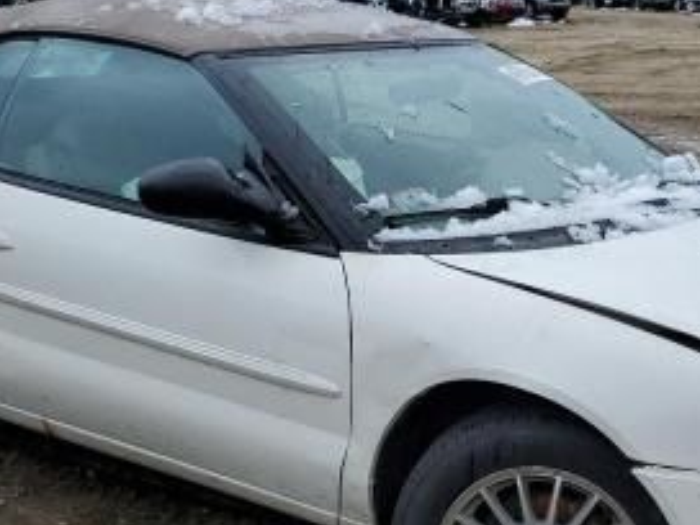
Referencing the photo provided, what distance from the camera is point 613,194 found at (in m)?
3.67

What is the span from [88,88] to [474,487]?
177 cm

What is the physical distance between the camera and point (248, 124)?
3524 mm

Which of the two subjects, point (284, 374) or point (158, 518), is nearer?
point (284, 374)

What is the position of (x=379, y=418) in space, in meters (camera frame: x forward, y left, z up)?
(3.16, -0.07, -0.37)

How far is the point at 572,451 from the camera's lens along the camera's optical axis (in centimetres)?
287

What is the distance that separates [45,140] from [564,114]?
1.58 metres

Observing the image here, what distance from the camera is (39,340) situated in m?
3.87

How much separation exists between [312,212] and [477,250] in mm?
428

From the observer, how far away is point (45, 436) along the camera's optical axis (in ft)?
14.4

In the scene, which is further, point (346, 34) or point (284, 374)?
point (346, 34)

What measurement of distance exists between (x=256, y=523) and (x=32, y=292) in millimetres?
945

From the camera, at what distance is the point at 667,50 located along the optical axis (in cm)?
2681

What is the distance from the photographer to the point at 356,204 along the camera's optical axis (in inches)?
132

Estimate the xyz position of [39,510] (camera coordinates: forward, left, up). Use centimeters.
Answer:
(414, 96, -77)

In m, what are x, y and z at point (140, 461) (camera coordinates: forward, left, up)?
(3.79, 0.59, -0.57)

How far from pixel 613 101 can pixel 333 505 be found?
14.5m

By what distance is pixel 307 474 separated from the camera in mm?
3325

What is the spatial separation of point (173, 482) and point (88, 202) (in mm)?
1002

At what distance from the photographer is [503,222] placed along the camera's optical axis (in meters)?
3.36
